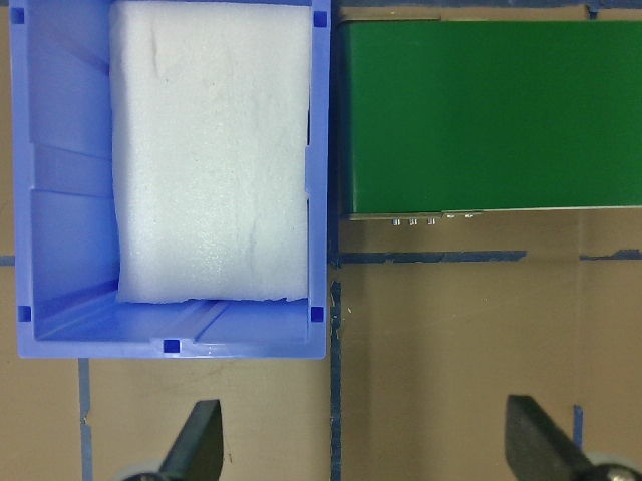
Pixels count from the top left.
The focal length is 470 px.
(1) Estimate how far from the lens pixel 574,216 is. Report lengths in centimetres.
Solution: 44.7 cm
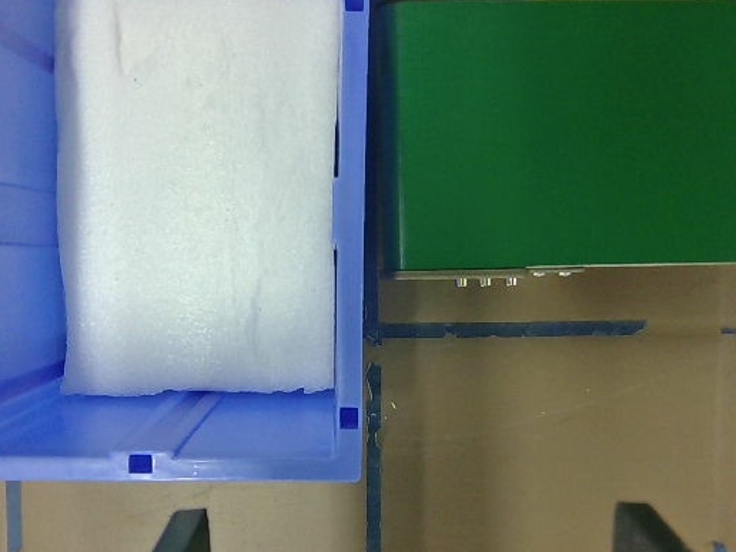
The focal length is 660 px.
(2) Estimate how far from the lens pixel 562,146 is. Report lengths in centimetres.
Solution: 37.2 cm
